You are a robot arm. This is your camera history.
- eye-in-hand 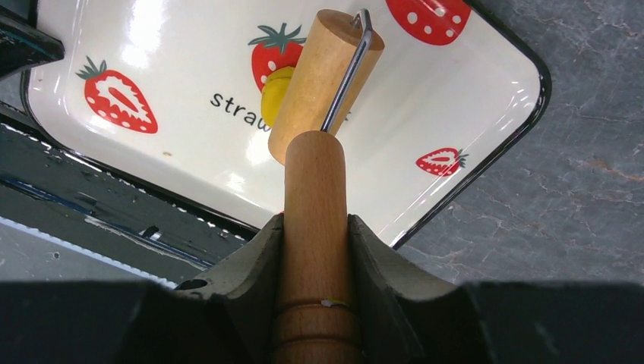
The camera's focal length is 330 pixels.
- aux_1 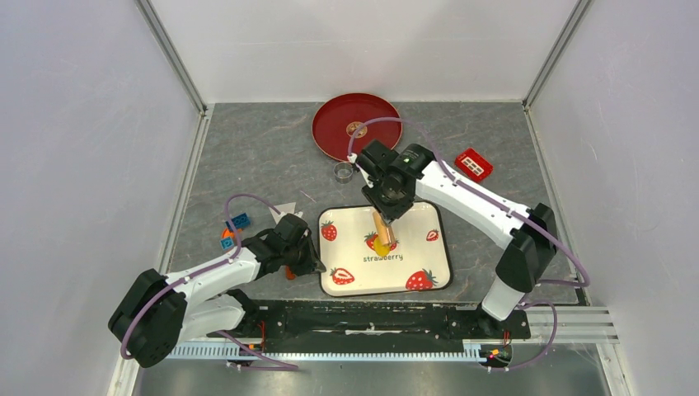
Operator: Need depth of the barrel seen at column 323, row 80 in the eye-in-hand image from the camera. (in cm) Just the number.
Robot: 17.6
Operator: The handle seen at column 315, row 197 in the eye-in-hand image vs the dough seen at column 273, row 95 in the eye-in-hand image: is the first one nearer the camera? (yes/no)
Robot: yes
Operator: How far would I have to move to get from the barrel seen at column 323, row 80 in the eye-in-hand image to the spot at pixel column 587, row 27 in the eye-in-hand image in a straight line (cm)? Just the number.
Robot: 21.5
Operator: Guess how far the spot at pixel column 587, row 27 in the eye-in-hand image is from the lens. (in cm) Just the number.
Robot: 24.0
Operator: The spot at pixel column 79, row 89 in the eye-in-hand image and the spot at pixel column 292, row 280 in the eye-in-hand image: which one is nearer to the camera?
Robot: spot at pixel column 292, row 280 in the eye-in-hand image
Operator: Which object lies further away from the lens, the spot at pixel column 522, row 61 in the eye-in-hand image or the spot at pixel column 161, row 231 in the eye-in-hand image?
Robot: spot at pixel column 161, row 231 in the eye-in-hand image
